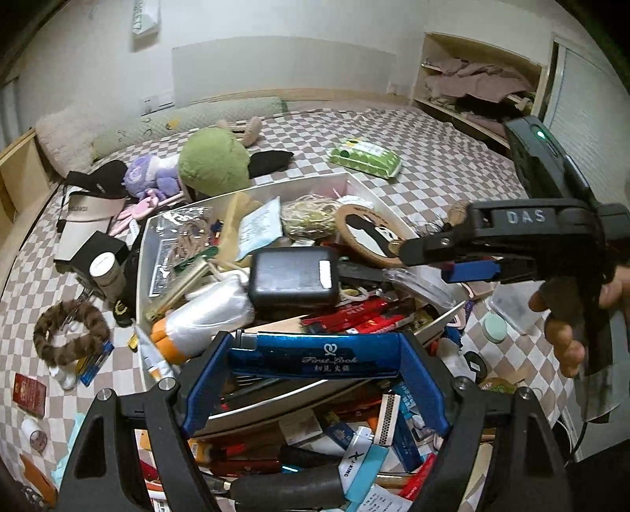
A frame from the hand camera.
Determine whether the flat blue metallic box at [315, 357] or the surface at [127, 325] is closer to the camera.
the flat blue metallic box at [315, 357]
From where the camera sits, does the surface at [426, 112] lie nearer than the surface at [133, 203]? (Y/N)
N
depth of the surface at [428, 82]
roughly 1066mm
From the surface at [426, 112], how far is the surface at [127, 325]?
roughly 1749mm
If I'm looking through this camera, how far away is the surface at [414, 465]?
roughly 182mm
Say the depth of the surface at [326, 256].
roughly 213mm
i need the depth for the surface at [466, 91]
roughly 821mm
